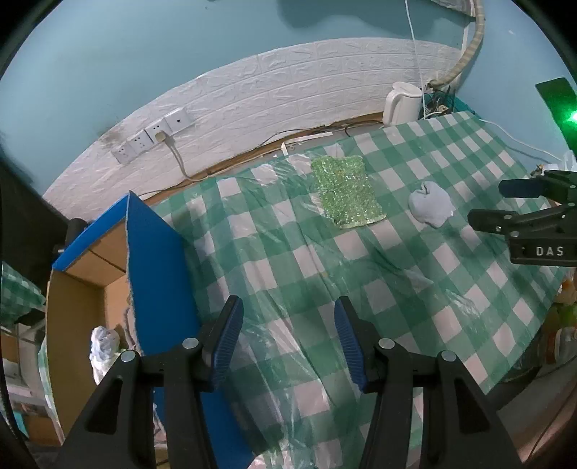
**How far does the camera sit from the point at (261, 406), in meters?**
0.173

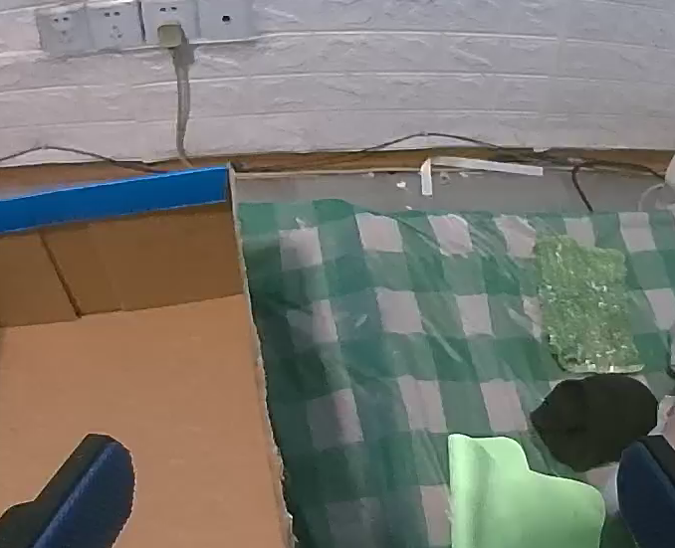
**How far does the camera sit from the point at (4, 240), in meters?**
0.346

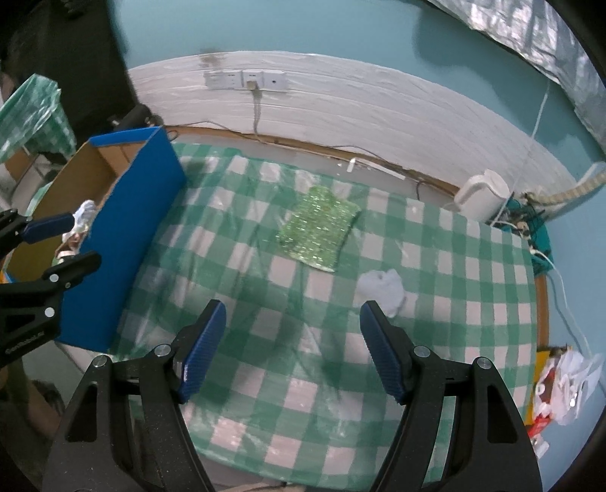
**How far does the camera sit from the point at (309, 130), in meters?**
0.833

